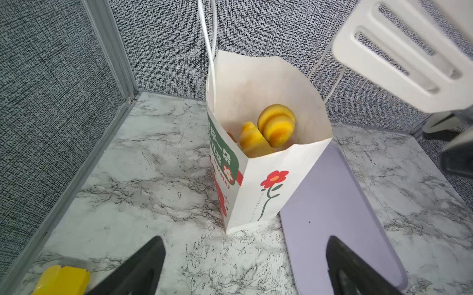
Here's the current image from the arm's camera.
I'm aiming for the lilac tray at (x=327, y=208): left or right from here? Right
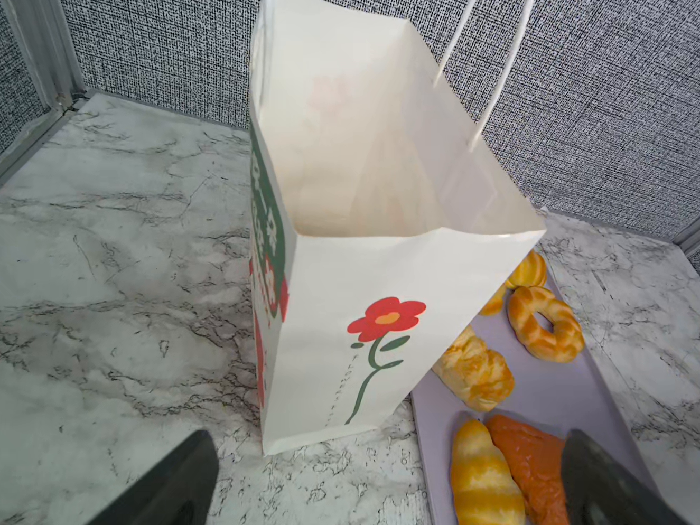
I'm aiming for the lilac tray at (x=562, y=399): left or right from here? Right
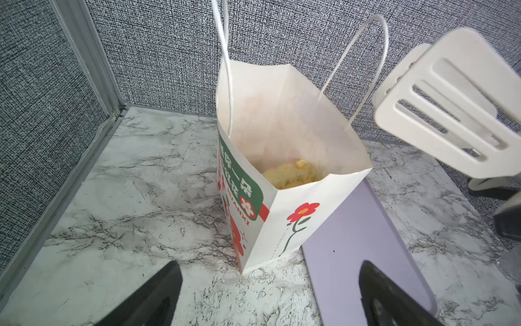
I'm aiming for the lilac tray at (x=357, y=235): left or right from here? Right
